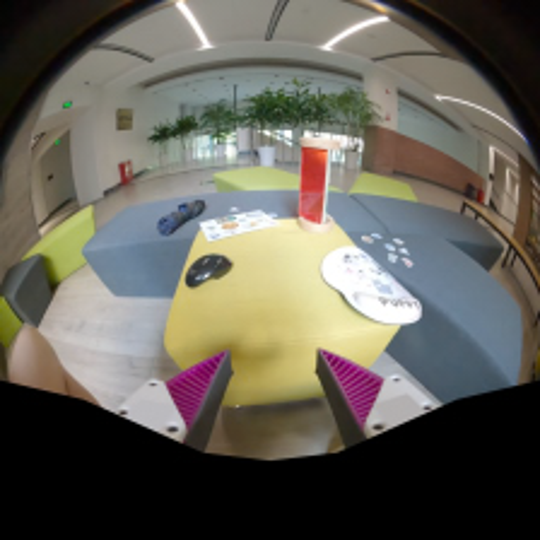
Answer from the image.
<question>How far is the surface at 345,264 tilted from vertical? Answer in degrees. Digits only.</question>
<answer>87</answer>
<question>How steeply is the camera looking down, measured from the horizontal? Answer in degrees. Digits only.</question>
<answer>38</answer>
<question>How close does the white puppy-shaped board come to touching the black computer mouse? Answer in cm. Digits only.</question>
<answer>18.0</answer>
